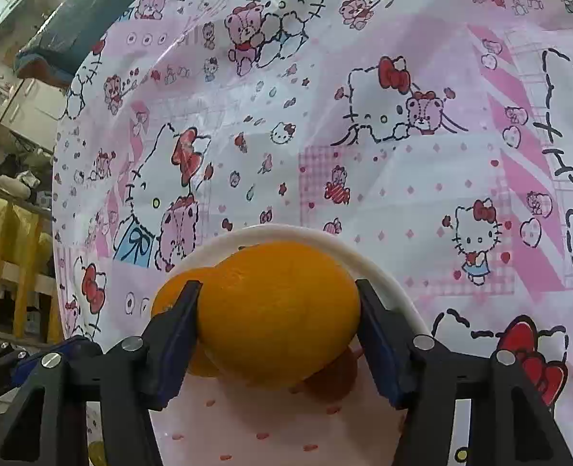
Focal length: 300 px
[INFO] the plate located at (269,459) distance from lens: 0.137 metres
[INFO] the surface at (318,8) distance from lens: 0.202 metres
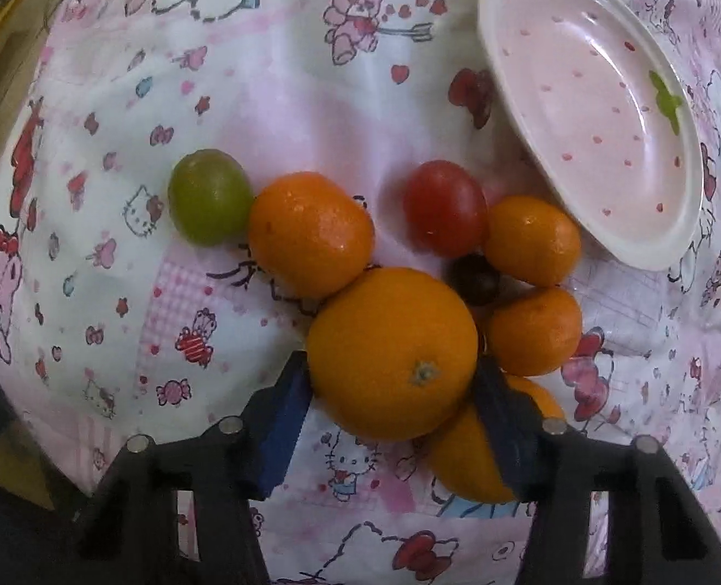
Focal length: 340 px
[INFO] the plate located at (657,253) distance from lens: 0.128 metres
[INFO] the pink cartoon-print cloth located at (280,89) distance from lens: 0.111 metres
